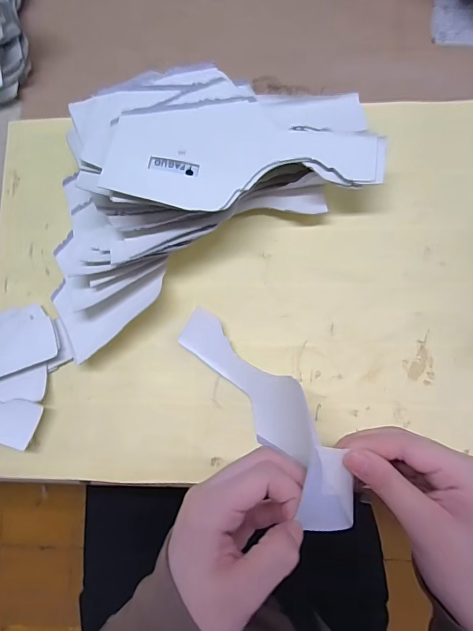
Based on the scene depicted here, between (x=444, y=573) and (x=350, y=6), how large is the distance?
1.452ft

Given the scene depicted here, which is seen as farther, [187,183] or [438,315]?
[438,315]

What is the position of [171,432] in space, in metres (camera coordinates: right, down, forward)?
(-0.052, 0.093, 0.318)

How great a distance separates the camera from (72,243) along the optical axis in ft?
1.08

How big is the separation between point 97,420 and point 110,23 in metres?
0.35

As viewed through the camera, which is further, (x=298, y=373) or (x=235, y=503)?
(x=298, y=373)

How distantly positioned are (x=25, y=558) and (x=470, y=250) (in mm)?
1205

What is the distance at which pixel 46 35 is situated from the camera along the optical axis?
0.37 meters

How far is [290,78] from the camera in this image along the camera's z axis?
1.154 feet

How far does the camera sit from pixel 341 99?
30.3cm

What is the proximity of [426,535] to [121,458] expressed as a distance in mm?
221

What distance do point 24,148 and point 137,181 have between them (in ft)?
0.53

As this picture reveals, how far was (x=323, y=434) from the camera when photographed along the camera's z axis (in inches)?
12.25

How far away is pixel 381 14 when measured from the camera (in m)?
0.35

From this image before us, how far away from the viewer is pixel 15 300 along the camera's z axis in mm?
346

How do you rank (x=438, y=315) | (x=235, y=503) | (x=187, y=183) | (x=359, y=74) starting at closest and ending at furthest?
(x=235, y=503) → (x=187, y=183) → (x=438, y=315) → (x=359, y=74)

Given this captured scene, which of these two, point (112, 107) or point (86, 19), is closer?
point (112, 107)

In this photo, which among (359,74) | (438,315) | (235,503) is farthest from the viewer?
(359,74)

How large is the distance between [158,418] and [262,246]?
16.5cm

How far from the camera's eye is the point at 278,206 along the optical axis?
0.32m

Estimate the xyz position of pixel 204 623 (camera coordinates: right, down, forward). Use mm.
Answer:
(-16, 152, 196)

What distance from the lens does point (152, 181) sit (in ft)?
0.90

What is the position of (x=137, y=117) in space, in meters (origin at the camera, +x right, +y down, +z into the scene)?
(-0.072, -0.143, 0.288)
